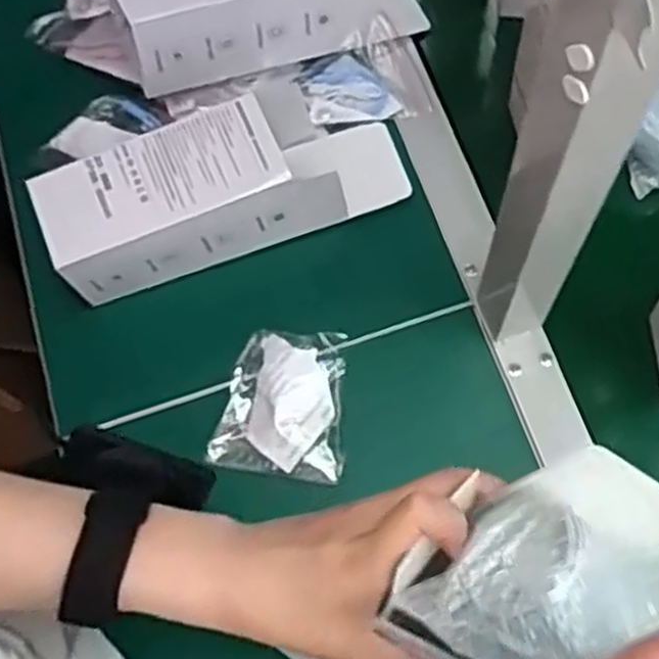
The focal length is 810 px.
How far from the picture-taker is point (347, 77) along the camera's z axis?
26.29 inches

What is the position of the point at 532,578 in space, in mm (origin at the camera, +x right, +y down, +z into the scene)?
(81, 98, 320)

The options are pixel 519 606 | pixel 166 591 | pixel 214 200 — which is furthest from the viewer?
pixel 214 200

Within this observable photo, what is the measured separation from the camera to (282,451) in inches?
22.26

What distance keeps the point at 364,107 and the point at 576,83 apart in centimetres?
37.1

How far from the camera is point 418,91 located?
2.190 ft

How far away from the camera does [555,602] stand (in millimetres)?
305

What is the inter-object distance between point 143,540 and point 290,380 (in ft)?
0.693

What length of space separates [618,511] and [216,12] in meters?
0.454

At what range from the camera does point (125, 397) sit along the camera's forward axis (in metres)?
0.650

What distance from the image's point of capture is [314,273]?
63.1 cm

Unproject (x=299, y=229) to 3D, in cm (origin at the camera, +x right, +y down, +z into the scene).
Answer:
(-2.0, -7.6, 62.0)

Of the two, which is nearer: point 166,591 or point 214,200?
point 166,591

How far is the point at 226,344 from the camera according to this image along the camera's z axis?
642 millimetres

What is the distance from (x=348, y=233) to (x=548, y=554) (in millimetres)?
356

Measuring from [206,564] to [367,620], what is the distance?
74 millimetres

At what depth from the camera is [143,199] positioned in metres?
0.566

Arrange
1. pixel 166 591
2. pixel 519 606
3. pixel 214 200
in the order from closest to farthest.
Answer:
pixel 519 606
pixel 166 591
pixel 214 200

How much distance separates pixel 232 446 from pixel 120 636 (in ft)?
0.420

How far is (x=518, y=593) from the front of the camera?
31.9 centimetres

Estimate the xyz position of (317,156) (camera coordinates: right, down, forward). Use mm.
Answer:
(-8, -136, 638)

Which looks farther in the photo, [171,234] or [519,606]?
[171,234]

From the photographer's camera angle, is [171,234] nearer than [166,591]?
No
